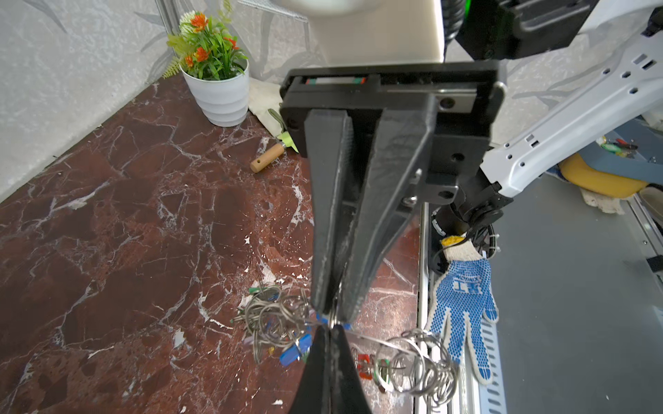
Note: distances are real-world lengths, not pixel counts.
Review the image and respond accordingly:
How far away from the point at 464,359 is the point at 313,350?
389 mm

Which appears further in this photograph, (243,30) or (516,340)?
(243,30)

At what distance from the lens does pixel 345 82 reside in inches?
4.33

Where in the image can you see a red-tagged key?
(364,362)

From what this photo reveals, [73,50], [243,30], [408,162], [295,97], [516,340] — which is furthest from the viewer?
[243,30]

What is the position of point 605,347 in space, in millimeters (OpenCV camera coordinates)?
(469, 226, 397)

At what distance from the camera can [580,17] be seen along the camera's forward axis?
0.433 ft

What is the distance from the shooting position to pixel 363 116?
10.3 centimetres

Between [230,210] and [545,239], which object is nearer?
[230,210]

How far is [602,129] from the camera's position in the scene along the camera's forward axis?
0.879ft

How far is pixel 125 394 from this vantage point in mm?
285

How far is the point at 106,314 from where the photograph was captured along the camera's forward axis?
0.324m

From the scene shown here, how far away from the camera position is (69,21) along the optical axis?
43.6 cm

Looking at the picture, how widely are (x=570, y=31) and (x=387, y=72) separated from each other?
0.424ft

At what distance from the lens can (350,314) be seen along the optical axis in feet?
0.294

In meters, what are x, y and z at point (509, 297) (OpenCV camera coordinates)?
(0.323, 0.155, 0.420)

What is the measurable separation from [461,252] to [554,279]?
20.7 centimetres

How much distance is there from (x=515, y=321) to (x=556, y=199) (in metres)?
0.353
